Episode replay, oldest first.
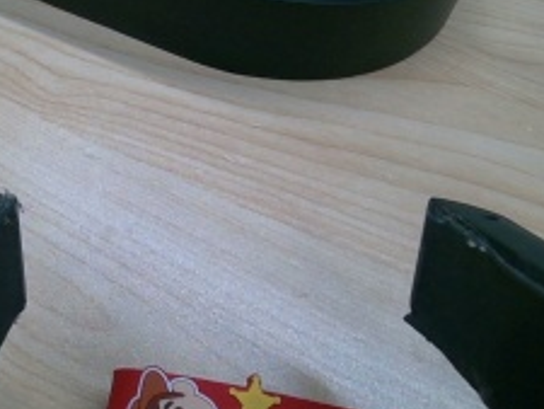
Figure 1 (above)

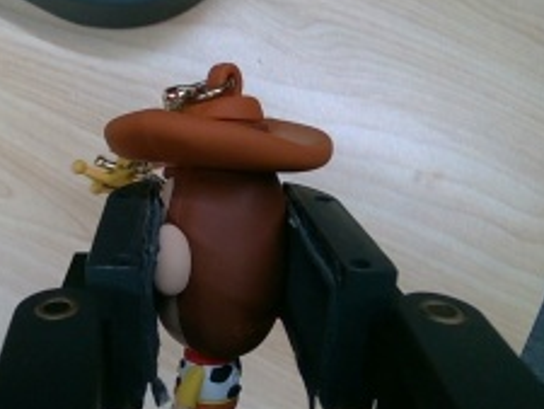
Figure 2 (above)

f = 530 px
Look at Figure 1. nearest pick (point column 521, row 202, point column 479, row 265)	Point column 479, row 265
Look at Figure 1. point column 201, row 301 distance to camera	12.9 centimetres
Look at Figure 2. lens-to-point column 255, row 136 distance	8.9 centimetres
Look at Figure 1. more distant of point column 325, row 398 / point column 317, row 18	Point column 317, row 18
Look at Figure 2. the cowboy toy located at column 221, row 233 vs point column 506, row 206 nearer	The cowboy toy located at column 221, row 233
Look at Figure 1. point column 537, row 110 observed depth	19.5 centimetres
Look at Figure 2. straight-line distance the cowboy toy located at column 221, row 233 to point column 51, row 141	19.7 centimetres
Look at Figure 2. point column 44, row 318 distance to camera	6.7 centimetres
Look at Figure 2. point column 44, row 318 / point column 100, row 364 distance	1.3 centimetres
